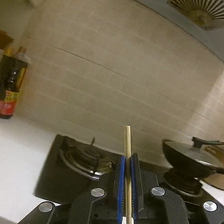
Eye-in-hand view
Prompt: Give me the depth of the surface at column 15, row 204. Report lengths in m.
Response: 0.239m

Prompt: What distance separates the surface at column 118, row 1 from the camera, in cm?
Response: 72.6cm

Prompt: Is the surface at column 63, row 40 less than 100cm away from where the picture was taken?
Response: yes

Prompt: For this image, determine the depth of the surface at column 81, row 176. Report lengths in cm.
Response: 44.6cm

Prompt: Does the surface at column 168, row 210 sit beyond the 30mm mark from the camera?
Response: yes

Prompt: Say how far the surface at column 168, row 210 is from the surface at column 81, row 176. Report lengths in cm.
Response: 42.3cm

